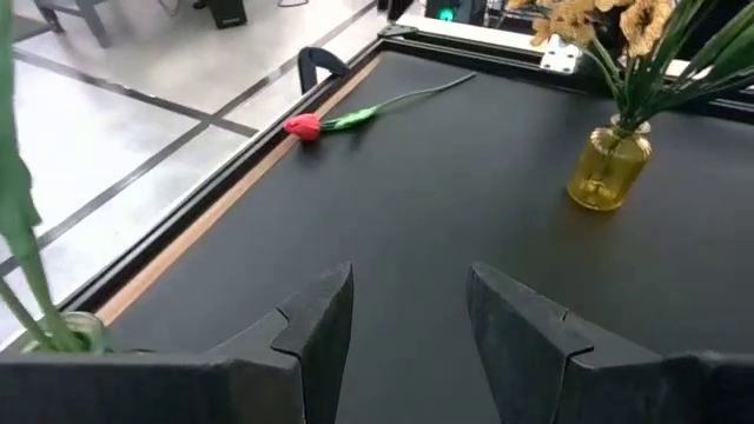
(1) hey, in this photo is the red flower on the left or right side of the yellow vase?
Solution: left
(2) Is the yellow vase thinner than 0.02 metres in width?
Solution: No
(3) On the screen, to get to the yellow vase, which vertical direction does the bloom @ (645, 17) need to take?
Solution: down
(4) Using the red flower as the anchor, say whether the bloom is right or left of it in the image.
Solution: right
